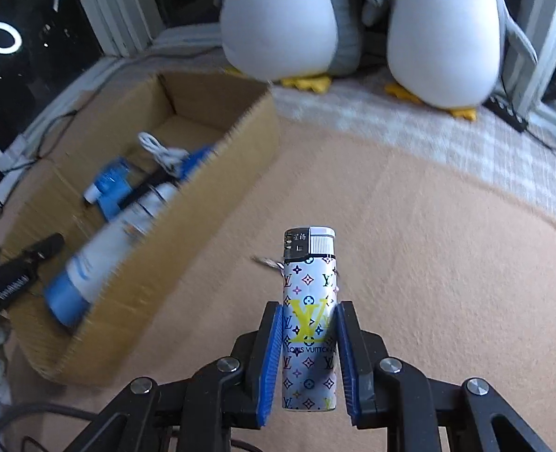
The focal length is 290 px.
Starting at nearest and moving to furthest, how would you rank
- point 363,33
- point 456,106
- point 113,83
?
point 456,106
point 363,33
point 113,83

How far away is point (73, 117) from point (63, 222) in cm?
28.9

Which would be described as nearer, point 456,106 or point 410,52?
point 410,52

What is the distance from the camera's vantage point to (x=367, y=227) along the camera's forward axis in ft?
0.653

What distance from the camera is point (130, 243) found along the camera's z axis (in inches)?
7.53

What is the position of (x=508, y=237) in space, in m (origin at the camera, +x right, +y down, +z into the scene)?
(0.179, 0.008, 0.172)

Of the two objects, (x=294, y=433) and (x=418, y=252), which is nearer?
(x=294, y=433)

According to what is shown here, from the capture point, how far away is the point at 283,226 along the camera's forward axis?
21.1cm

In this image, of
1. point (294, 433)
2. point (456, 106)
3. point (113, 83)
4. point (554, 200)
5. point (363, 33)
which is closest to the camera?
point (294, 433)

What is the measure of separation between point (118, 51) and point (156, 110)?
0.396 m

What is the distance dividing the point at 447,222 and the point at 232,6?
0.310 meters

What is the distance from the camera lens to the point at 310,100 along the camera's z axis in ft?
0.948

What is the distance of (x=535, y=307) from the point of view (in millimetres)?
140

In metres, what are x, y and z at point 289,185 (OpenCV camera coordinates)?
(0.009, -0.033, 0.230)

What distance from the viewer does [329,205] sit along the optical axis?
0.701 feet

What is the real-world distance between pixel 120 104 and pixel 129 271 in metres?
0.198

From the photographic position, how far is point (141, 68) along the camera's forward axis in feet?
1.441

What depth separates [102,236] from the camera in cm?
19.3

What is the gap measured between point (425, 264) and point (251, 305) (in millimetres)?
122

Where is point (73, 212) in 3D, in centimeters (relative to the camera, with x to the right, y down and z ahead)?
(-21.8, -1.6, 24.9)

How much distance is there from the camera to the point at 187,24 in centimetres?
46.6

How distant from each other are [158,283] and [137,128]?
190 millimetres

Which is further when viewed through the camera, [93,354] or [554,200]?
[554,200]
